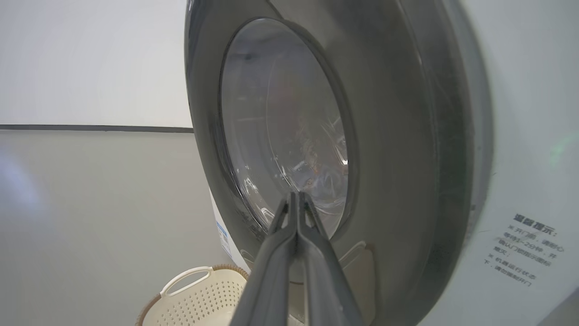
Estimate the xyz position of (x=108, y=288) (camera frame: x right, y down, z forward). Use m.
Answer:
(-0.470, 0.340, 0.572)

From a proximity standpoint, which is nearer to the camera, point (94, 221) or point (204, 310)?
point (204, 310)

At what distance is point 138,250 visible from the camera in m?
0.683

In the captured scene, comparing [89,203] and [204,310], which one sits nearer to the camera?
[204,310]

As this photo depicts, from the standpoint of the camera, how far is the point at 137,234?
0.737 meters

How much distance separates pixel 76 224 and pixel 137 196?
0.693ft

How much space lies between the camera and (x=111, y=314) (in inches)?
20.38

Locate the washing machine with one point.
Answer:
(533, 112)

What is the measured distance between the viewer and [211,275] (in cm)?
48.1

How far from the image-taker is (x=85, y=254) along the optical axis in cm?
65.6

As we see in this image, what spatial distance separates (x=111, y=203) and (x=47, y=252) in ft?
0.798

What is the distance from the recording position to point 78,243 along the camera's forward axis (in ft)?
2.270

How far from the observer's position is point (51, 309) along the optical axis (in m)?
0.510

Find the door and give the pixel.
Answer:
(398,136)

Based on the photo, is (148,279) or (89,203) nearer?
(148,279)

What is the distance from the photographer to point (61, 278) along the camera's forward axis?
0.585 meters

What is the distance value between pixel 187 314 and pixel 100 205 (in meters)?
0.636

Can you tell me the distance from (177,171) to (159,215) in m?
0.322

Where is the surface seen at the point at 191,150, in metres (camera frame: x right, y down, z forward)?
(-0.565, -0.052, 1.322)
